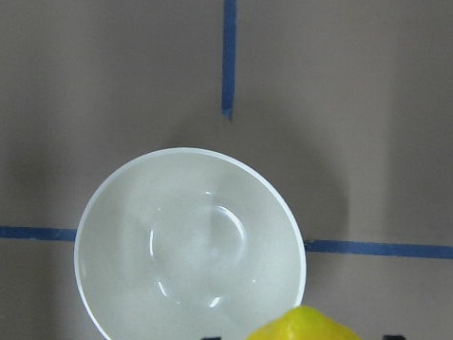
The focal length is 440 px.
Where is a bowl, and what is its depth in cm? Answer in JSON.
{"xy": [189, 250], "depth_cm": 35.2}
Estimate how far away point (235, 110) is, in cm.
33.9
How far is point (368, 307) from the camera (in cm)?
34.7
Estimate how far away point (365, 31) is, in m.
0.323
